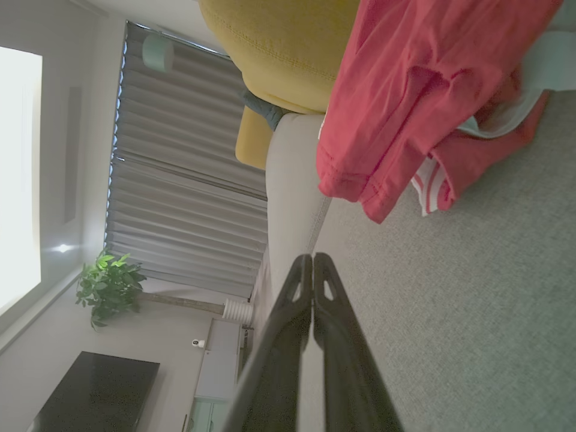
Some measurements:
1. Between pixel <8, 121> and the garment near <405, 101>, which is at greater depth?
Probably pixel <8, 121>.
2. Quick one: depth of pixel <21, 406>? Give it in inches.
Approximately 88.9 in.
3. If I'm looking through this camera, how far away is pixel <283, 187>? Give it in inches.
Close to 42.6 in.
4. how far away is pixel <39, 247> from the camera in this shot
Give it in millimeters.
Maybe 3199 mm.
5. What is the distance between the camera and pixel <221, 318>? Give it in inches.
Roughly 132.7 in.
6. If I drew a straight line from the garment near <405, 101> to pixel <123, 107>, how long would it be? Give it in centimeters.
Somewhere around 412.9 cm.
